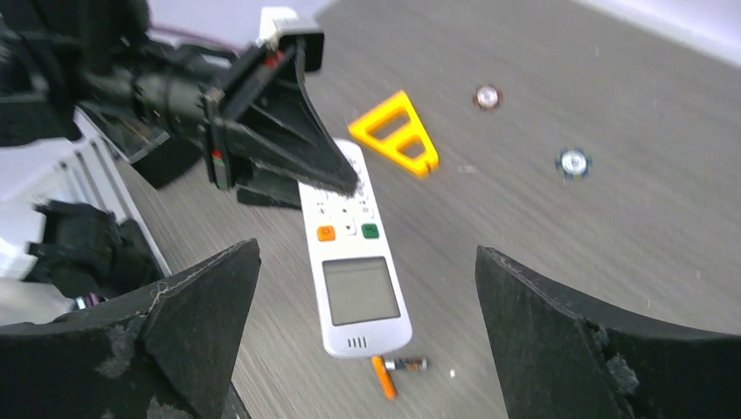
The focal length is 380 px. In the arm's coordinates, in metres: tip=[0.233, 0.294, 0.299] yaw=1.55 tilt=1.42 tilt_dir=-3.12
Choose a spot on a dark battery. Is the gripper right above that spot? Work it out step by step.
Dark battery: pixel (402, 364)
Going straight down, the gripper lands at: (389, 296)
Error right in the picture: about -0.025 m (as if seen from straight overhead; perspective puts the point's pixel right of the landing spot)
Error up in the picture: about -0.002 m
Picture right, in the arm's axes = (cos(yaw), sin(yaw)) = (cos(1.55), sin(1.55)) = (0.021, 1.000)
Picture up, in the arm's axes = (-sin(yaw), cos(yaw)) = (-1.000, 0.021)
Move = error right * picture right + error up * picture up = -0.025 * (0.021, 1.000) + (-0.002) * (-1.000, 0.021) = (0.001, -0.025) m
Goal = tip + move = (0.233, 0.294) + (0.001, -0.025) = (0.234, 0.269) m
Length of the move = sqrt(0.001^2 + (-0.025)^2) = 0.025 m
Lined up (within 0.02 m)? 0.025 >= 0.02, so no
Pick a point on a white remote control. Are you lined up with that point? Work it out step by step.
White remote control: pixel (363, 316)
Going straight down, the gripper lands at: (389, 296)
Error right in the picture: about -0.012 m
Error up in the picture: about -0.011 m
Picture right, in the arm's axes = (cos(yaw), sin(yaw)) = (cos(1.55), sin(1.55)) = (0.021, 1.000)
Picture up, in the arm's axes = (-sin(yaw), cos(yaw)) = (-1.000, 0.021)
Move = error right * picture right + error up * picture up = -0.012 * (0.021, 1.000) + (-0.011) * (-1.000, 0.021) = (0.011, -0.012) m
Goal = tip + move = (0.233, 0.294) + (0.011, -0.012) = (0.244, 0.282) m
Length of the move = sqrt(0.011^2 + (-0.012)^2) = 0.016 m
Lined up (within 0.02 m)? 0.016 < 0.02, so yes
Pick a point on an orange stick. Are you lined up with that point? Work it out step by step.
Orange stick: pixel (384, 379)
Going straight down, the gripper lands at: (389, 296)
Error right in the picture: about -0.043 m
Error up in the picture: about -0.015 m
Picture right, in the arm's axes = (cos(yaw), sin(yaw)) = (cos(1.55), sin(1.55)) = (0.021, 1.000)
Picture up, in the arm's axes = (-sin(yaw), cos(yaw)) = (-1.000, 0.021)
Move = error right * picture right + error up * picture up = -0.043 * (0.021, 1.000) + (-0.015) * (-1.000, 0.021) = (0.014, -0.043) m
Goal = tip + move = (0.233, 0.294) + (0.014, -0.043) = (0.247, 0.251) m
Length of the move = sqrt(0.014^2 + (-0.043)^2) = 0.045 m
Lined up (within 0.02 m)? 0.045 >= 0.02, so no
